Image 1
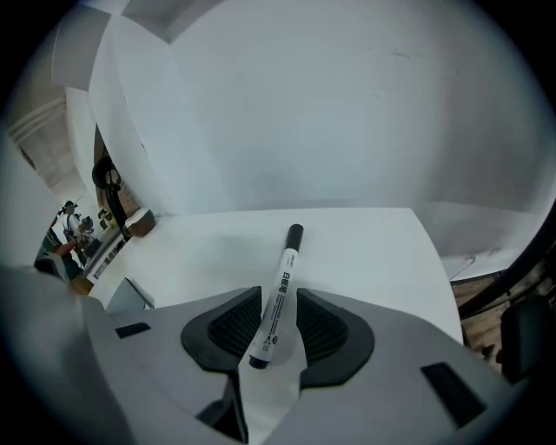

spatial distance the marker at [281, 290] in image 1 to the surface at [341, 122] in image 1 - 9 inches
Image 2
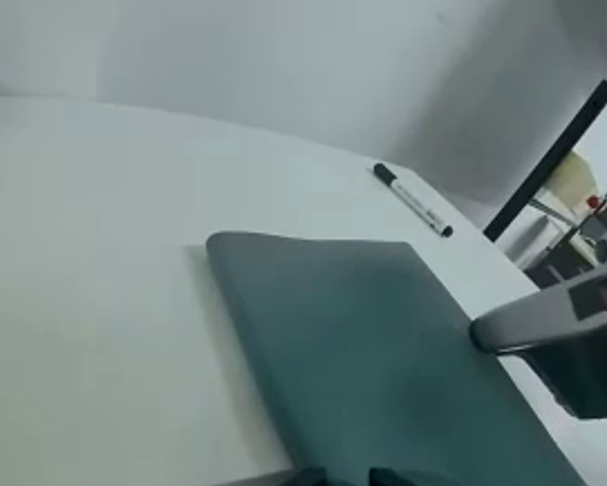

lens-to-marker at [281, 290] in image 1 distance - 5 inches
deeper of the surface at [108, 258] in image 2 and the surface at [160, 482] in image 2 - the surface at [108, 258] in image 2
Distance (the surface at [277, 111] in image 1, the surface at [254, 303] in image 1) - 9 inches
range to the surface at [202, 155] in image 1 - 9 inches
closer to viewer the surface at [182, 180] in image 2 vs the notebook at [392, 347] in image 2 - the notebook at [392, 347] in image 2
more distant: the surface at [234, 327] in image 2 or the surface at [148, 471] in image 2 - the surface at [234, 327] in image 2
